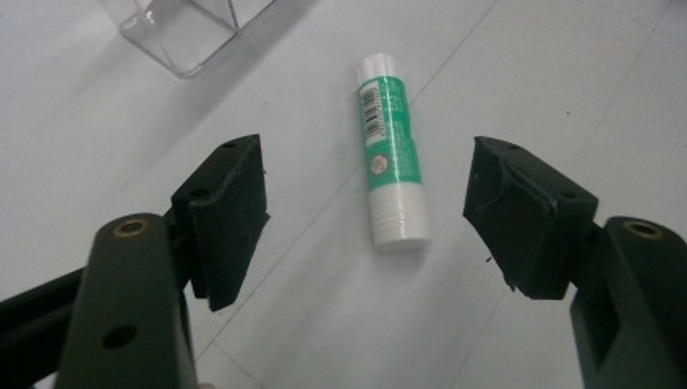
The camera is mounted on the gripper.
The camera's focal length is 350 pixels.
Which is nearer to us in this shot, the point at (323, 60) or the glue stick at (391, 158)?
The closer one is the glue stick at (391, 158).
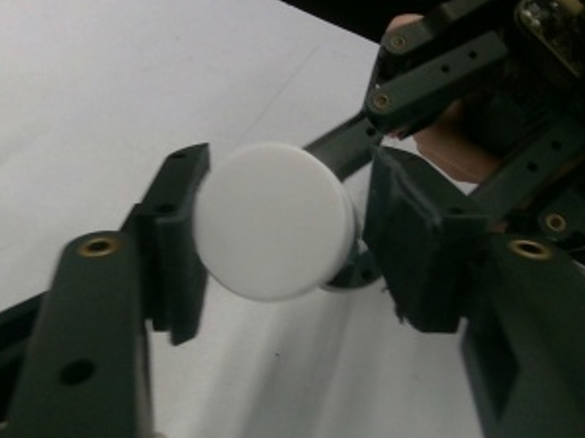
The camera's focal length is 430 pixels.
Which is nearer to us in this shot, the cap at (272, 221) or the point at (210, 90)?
The closer one is the cap at (272, 221).
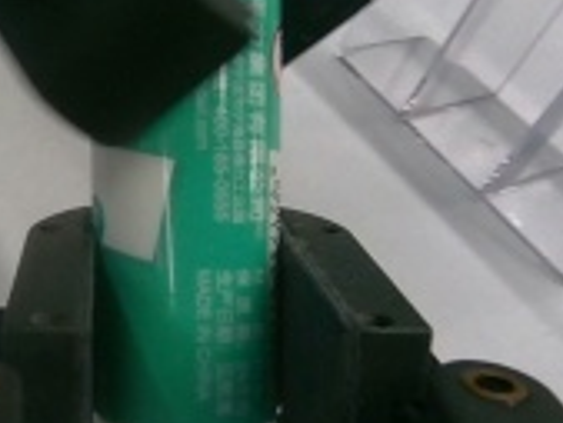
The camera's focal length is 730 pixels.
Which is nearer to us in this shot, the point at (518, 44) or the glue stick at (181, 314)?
The closer one is the glue stick at (181, 314).
